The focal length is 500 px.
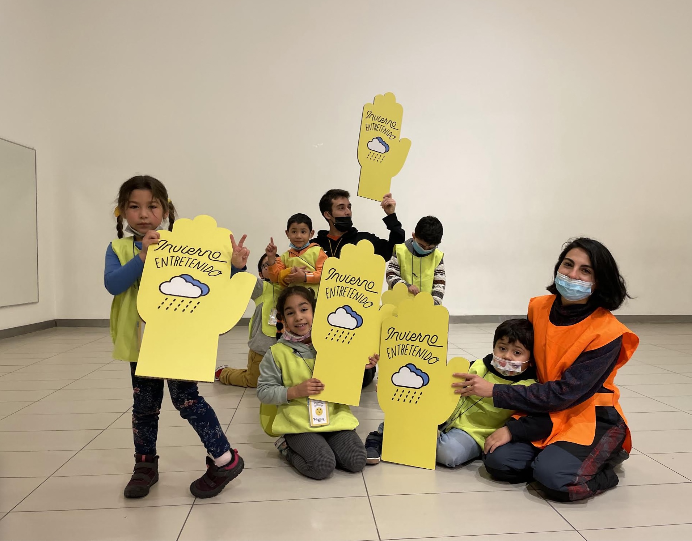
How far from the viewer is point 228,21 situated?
17.8ft

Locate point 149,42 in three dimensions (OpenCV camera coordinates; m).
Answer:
(-2.09, -2.43, 5.36)

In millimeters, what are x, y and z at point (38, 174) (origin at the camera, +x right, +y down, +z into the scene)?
(-3201, -1005, 5246)

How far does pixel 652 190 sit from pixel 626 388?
142 inches

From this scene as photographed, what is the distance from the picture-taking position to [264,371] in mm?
2090

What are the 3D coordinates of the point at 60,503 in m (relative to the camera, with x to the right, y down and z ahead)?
(-0.99, 0.81, 1.74)

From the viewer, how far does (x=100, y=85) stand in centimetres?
536

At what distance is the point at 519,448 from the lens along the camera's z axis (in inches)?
75.0

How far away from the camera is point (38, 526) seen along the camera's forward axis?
62.9 inches

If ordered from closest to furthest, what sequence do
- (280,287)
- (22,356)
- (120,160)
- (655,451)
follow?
(655,451), (280,287), (22,356), (120,160)

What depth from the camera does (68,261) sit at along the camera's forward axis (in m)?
5.48

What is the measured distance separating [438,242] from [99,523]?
2131 mm

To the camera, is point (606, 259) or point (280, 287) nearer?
point (606, 259)

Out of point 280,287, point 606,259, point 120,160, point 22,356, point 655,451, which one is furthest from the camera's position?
point 120,160

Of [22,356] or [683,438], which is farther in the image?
[22,356]

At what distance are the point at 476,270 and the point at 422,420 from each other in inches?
156

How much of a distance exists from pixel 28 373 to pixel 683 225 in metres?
6.74

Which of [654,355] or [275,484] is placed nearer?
[275,484]

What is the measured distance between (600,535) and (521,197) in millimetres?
4696

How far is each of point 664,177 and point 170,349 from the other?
6.18 meters

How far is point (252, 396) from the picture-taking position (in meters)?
3.06

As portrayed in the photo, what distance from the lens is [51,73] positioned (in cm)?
530

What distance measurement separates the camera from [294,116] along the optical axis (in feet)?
18.1
